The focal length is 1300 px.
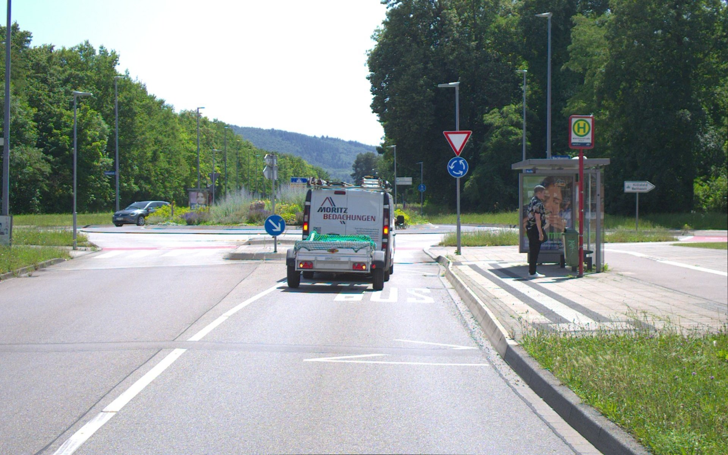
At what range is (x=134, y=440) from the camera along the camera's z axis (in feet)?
27.6

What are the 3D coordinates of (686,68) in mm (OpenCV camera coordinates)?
(19482, -9184, 77892)

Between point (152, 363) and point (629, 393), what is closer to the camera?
point (629, 393)

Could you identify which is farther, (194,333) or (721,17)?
(721,17)

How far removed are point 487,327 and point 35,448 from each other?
1009 centimetres

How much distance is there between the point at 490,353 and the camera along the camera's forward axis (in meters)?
14.3

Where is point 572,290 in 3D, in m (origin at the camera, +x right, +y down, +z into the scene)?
(3.65, 1.16, 22.49)

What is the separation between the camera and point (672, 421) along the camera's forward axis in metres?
8.20

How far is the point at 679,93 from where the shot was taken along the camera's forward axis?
77.2 meters

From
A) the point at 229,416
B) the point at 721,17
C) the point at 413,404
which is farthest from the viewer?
the point at 721,17

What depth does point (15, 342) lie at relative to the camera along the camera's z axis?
1504cm

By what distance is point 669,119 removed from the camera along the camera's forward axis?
77014mm

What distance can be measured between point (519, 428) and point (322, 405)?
1689 mm

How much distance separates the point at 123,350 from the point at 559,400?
5.49 m

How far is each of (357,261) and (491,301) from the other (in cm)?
377

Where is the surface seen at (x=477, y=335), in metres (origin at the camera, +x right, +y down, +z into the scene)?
(1.46, 1.41, 16.39)

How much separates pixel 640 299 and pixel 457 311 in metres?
2.82

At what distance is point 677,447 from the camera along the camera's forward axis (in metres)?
7.27

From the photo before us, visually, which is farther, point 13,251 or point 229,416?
point 13,251

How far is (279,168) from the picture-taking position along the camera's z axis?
46.3 meters

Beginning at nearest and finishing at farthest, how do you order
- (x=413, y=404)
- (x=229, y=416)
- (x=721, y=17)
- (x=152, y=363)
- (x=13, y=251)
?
(x=229, y=416), (x=413, y=404), (x=152, y=363), (x=13, y=251), (x=721, y=17)

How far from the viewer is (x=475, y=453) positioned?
26.6 feet

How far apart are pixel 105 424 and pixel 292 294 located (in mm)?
14253
